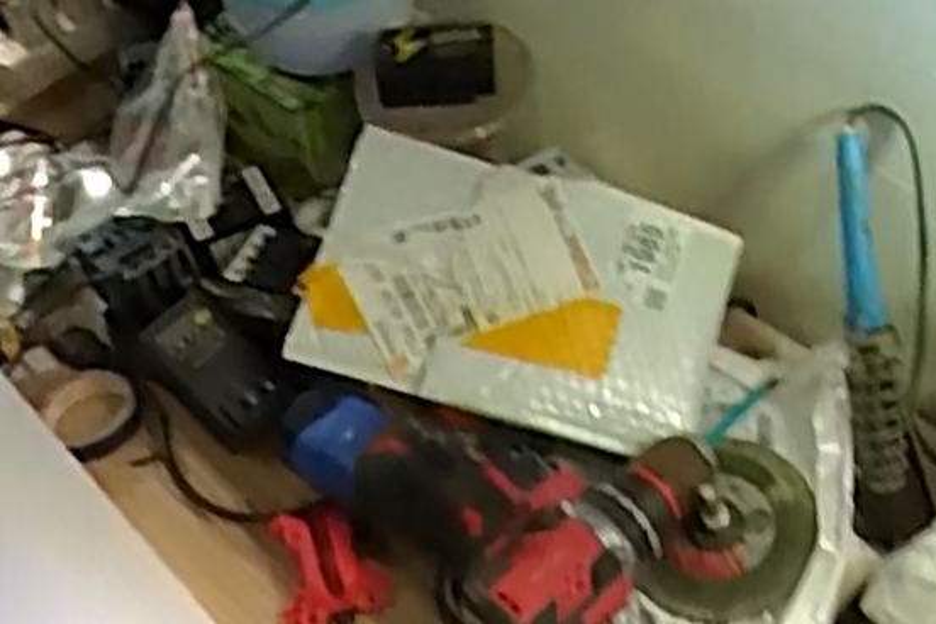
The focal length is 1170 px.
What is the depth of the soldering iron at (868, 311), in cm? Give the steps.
Edges: (857, 131), (884, 494)
Real size across the view ≈ 19.1 cm
Size in the image = √((884 - 857)² + (494 - 131)²) = 364 px
Depth = focal length · real size / size in the image = 1170 · 19.1 / 364 = 61.4 cm
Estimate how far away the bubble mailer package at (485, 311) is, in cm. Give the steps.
Edges: (326, 232), (716, 343)
Real size across the view ≈ 22.6 cm
Size in the image = √((716 - 326)² + (343 - 232)²) = 405 px
Depth = focal length · real size / size in the image = 1170 · 22.6 / 405 = 65.3 cm
